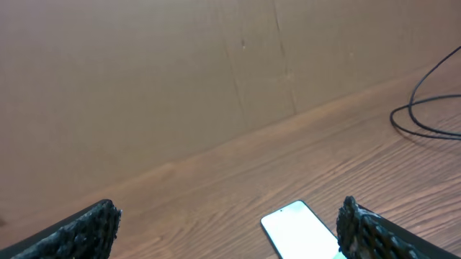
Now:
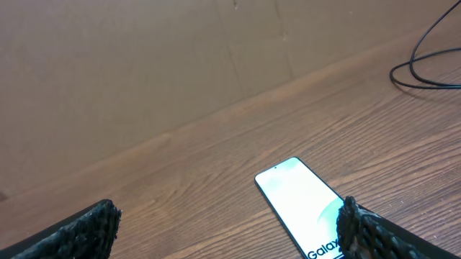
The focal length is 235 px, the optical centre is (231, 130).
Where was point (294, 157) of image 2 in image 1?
[300, 201]
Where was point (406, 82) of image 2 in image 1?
[406, 127]
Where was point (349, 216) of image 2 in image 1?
on the gripper
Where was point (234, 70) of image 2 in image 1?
[240, 104]
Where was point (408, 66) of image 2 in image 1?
[407, 110]
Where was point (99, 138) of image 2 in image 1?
[104, 167]
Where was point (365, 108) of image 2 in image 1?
[367, 151]
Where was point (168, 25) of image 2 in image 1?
[179, 62]
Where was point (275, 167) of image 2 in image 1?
[281, 210]
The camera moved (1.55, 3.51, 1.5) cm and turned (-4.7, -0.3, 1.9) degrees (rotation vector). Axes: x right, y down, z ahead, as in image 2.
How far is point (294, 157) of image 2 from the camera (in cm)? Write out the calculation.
Match in image 1: (300, 201)
Lens distortion: small
Without the rotation = (300, 201) rotated by (4.7, 0.3, -1.9) degrees = (302, 178)
Parallax in y = 178 - 157 = 21 px
Pixels from centre = 178 - 130 = 48 px
Depth = (focal length × move down - pixels from centre × move ahead) / parallax = (235 × 3.51 - 48 × 1.5) / 21 = (824.85 - 72) / 21 = 752.85 / 21 = 35.9 cm
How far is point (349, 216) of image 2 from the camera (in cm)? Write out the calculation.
Match in image 1: it moves with the camera, so can't triangulate
Depth ≈ 9.2 cm
